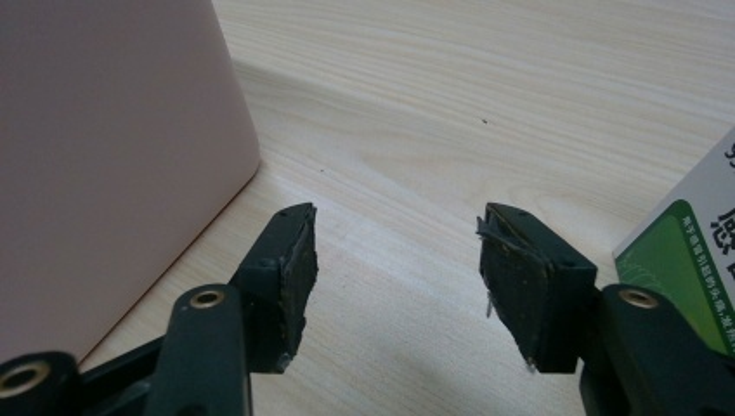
Query: What is the range offset of the surface at (604, 87) behind the surface at (148, 203)?
A) 3.3 in
B) 1.2 in
C) 5.5 in
D) 2.0 in
Result: A)
Query: From where this photo was taken, how far away is the surface at (465, 63)?
A) 4.9 in
B) 9.7 in
C) 2.5 in
D) 1.2 in
Result: B)
Query: Is the surface at (347, 143) out past 10 in from the camera?
A) No
B) Yes
Result: A)
Query: What's the camera's distance to the surface at (583, 56)?
A) 9.7 in
B) 19.6 in
C) 13.8 in
Result: A)
Query: What's the spatial distance between the surface at (347, 143) and the surface at (604, 87)?
A) 6.3 in
B) 11.8 in
C) 22.1 in
D) 3.3 in
Result: A)
Query: How far does the camera sit from the surface at (252, 130)?
A) 7.3 in
B) 4.0 in
Result: A)
